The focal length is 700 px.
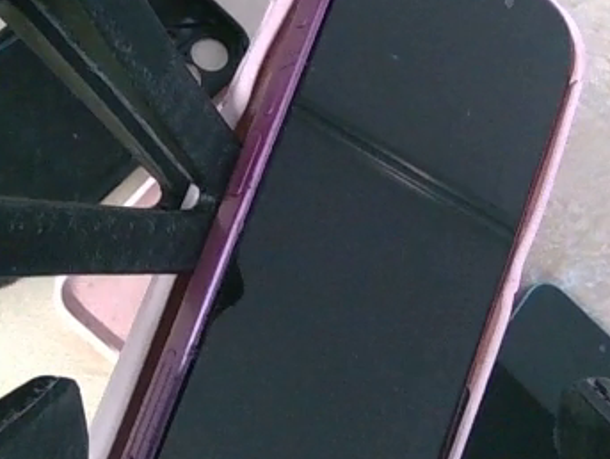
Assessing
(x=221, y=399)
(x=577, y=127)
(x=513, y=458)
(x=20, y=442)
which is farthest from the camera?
(x=577, y=127)

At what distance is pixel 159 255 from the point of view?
0.113 m

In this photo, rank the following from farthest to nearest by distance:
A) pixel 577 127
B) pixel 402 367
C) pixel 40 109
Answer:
pixel 577 127 → pixel 40 109 → pixel 402 367

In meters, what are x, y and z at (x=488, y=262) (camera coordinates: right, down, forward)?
(0.038, 0.007, 0.145)

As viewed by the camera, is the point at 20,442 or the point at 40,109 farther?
the point at 40,109

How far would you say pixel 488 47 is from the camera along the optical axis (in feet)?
0.451

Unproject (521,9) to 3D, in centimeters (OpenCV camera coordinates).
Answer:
(4.5, -4.6, 14.1)

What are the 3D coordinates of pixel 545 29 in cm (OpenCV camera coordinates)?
(5.1, -4.3, 14.5)

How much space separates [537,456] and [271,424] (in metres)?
0.212

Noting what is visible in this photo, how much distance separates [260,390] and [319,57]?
0.188 ft

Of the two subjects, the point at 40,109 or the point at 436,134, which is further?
the point at 40,109

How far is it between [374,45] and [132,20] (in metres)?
0.044

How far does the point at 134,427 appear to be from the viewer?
0.115 meters

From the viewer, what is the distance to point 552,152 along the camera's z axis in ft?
0.495

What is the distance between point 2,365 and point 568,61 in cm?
21.6

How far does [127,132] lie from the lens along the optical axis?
0.422ft

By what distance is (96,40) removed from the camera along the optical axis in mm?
99

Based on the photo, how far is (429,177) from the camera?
0.440 feet

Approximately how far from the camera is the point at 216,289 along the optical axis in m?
0.113

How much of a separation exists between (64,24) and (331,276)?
0.061 m

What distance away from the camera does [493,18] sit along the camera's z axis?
0.137 metres

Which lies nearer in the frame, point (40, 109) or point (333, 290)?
point (333, 290)

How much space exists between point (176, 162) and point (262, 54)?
0.025 metres
